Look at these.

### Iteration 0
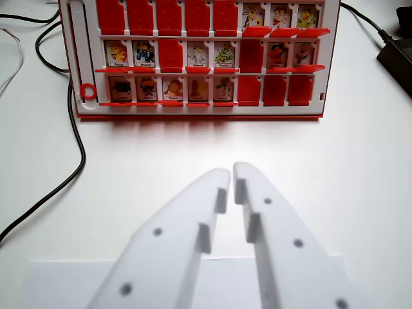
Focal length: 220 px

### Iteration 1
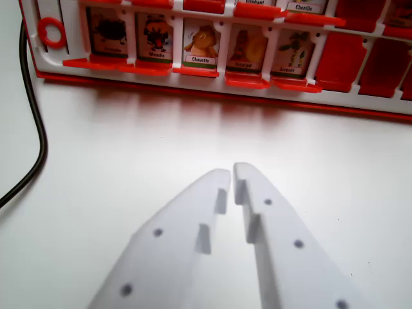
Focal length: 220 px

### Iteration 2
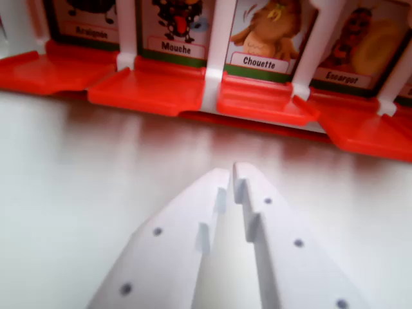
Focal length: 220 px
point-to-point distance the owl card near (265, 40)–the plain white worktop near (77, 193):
9.4 cm
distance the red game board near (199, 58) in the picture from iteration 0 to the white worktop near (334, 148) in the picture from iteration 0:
19.6 cm
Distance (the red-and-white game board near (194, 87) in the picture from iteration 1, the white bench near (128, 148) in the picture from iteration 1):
6.5 cm
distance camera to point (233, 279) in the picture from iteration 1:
13.9 cm
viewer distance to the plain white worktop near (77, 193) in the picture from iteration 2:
9.2 cm
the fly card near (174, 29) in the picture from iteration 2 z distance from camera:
7.8 cm
